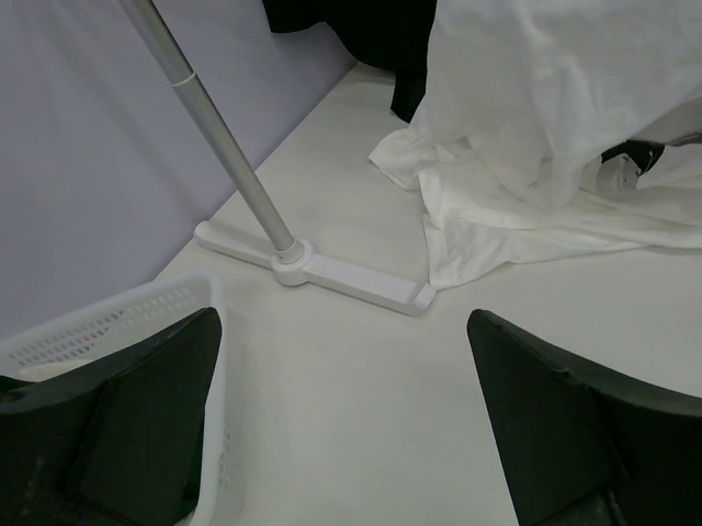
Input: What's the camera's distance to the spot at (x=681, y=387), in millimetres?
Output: 328
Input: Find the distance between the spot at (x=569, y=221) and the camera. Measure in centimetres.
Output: 44.3
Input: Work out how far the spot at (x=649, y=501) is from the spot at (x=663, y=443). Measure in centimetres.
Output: 1.2
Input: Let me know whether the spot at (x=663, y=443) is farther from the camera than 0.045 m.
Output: Yes
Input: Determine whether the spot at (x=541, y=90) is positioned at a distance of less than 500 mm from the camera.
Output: Yes
